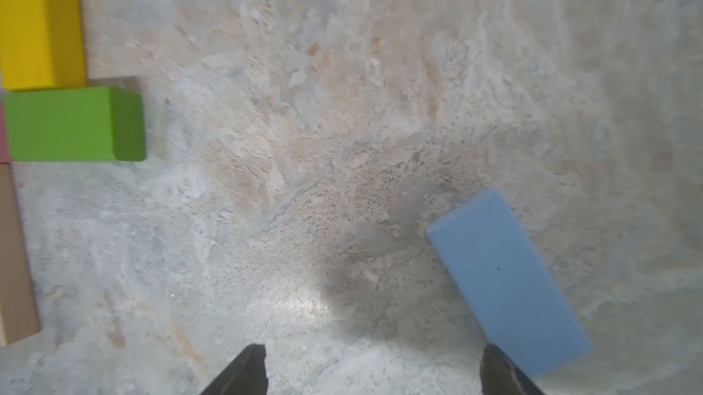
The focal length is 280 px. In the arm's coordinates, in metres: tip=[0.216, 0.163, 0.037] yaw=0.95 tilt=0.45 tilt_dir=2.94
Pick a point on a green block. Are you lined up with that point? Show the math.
Green block: pixel (70, 124)
Spot straight below the gripper: (383, 317)
Gap right in the picture ≈ -0.139 m
Gap up in the picture ≈ 0.079 m
Picture right, in the arm's axes = (cos(yaw), sin(yaw)) = (cos(0.95), sin(0.95)) = (0.582, 0.813)
Picture up, in the arm's axes = (-sin(yaw), cos(yaw)) = (-0.813, 0.582)
Move = gap right × picture right + gap up × picture up = -0.139 × (0.582, 0.813) + 0.079 × (-0.813, 0.582) = (-0.145, -0.067) m
Goal = tip + move = (0.216, 0.163) + (-0.145, -0.067) = (0.071, 0.096) m
Distance to move = √((-0.145)² + (-0.067)²) = 0.160 m
Lined up (within 0.02 m)? 0.160 ≥ 0.02, so no
